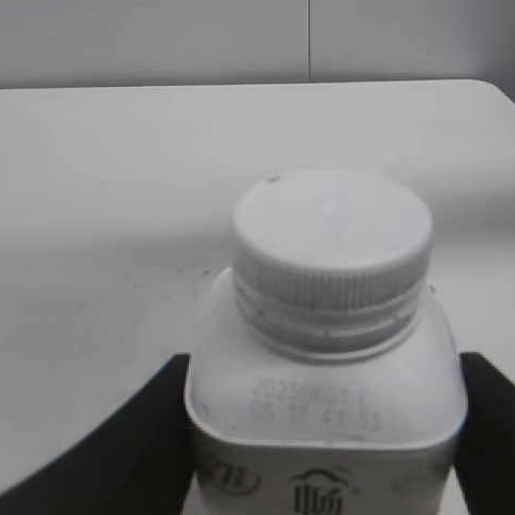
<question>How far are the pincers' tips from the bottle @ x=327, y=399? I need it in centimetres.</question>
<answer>2.5</answer>
